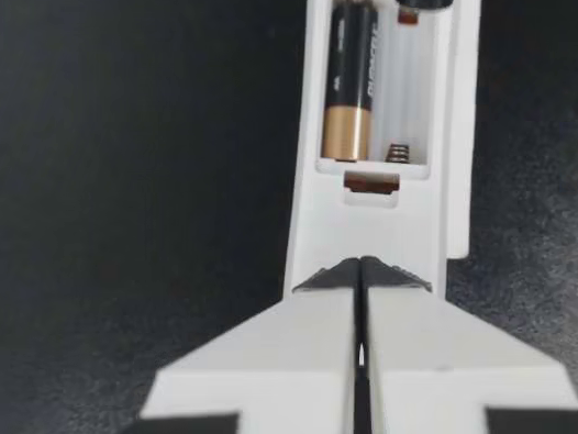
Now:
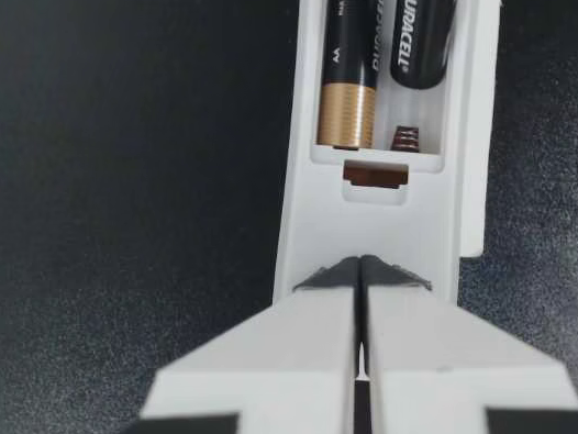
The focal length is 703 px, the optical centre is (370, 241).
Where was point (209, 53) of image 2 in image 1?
[227, 86]
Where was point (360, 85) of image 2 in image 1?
[358, 107]
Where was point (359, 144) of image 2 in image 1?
[358, 157]
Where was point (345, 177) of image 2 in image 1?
[345, 185]
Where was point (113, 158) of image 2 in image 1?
[144, 177]
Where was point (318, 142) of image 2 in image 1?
[322, 156]
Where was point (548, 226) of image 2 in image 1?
[526, 230]
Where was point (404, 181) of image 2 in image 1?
[396, 188]
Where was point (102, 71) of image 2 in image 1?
[135, 103]
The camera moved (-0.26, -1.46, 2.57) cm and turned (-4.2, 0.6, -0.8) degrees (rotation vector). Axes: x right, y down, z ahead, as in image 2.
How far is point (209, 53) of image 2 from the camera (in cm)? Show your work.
Match in image 1: (227, 86)
Lens distortion: small
Corrected for the turn = (227, 86) rotated by (4.2, -0.6, 0.8) degrees = (219, 28)
Parallax in y = 28 - 53 = -25 px
Pixels from centre = 28 - 241 = -213 px
Depth = (focal length · move down - pixels from centre · move ahead) / parallax = (703 · (-1.46) - (-213) · 2.57) / (-25) = (-1026.38 - (-547.41)) / (-25) = -478.97 / (-25) = 19.2 cm
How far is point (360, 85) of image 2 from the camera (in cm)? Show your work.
Match in image 1: (358, 107)
Lens distortion: small
Corrected for the turn = (358, 107) rotated by (4.2, -0.6, 0.8) degrees = (353, 52)
Parallax in y = 52 - 85 = -33 px
Pixels from centre = 52 - 241 = -189 px
Depth = (focal length · move down - pixels from centre · move ahead) / parallax = (703 · (-1.46) - (-189) · 2.57) / (-33) = (-1026.38 - (-485.73)) / (-33) = -540.65 / (-33) = 16.4 cm
